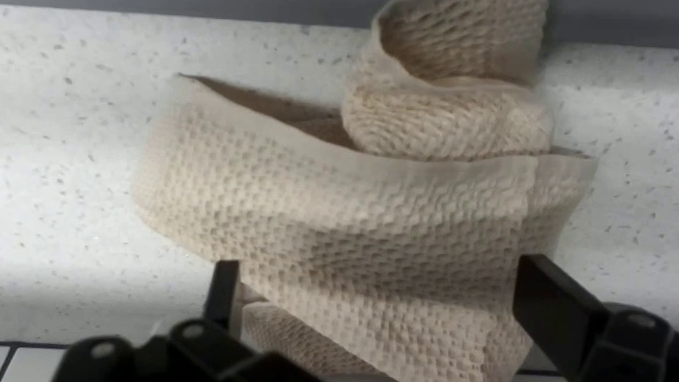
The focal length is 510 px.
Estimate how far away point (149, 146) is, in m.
0.21
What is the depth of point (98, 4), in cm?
16.4
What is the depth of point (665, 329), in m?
0.11
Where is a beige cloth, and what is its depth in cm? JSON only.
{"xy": [378, 216], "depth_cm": 17.7}
